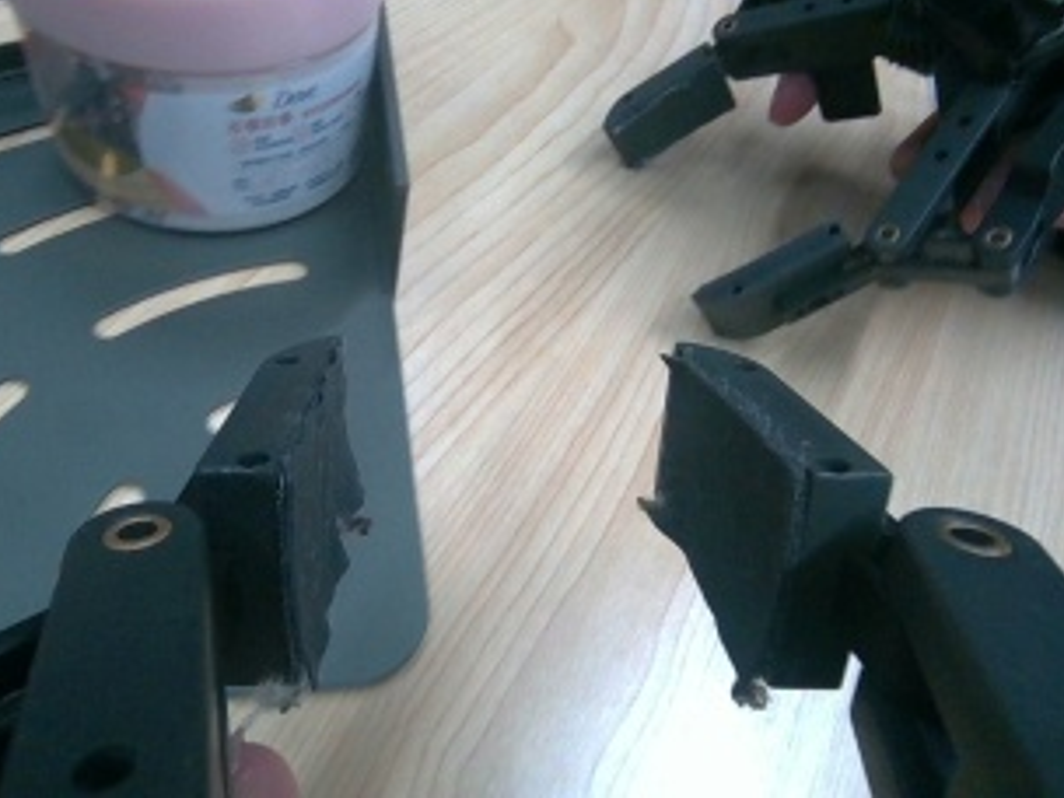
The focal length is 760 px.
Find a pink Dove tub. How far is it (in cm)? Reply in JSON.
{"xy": [197, 54], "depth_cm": 16.7}
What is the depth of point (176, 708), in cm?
5.1
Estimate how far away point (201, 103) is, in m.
0.18
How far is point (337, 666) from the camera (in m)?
0.15
